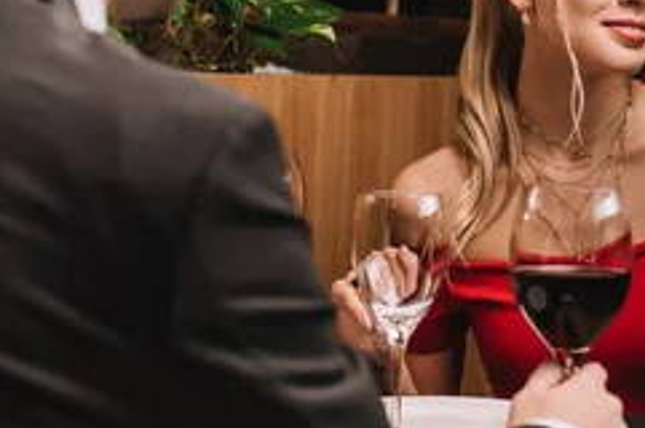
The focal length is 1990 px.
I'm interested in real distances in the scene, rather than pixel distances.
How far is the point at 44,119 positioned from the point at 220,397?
0.18 meters

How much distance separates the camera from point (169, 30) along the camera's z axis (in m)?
2.82

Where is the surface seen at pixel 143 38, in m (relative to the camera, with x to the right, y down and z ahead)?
(-0.25, -0.25, 2.85)

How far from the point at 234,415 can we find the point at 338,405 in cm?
6

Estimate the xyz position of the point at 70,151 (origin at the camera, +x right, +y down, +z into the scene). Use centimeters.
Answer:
(-14, -3, 110)

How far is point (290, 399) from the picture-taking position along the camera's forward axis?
1132 millimetres

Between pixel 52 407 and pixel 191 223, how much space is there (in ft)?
0.43

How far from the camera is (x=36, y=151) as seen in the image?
43.3 inches

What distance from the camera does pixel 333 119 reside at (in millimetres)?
3098

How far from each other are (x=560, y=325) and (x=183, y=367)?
68 cm

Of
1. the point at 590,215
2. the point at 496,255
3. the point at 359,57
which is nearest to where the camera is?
the point at 590,215

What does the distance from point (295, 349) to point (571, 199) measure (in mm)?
672

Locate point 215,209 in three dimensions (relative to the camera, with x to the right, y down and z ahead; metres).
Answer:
(-0.06, 0.00, 1.10)

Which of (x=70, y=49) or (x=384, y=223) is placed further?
(x=384, y=223)

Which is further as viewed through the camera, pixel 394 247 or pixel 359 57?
pixel 359 57

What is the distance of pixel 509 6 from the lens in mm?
2729

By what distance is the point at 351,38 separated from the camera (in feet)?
11.8

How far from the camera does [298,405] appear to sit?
113 centimetres

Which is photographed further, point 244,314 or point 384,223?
point 384,223

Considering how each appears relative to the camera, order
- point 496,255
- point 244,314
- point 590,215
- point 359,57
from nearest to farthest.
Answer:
point 244,314, point 590,215, point 496,255, point 359,57

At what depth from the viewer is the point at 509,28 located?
2749 mm

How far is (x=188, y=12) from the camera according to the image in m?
2.84

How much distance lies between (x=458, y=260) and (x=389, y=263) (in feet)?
2.34
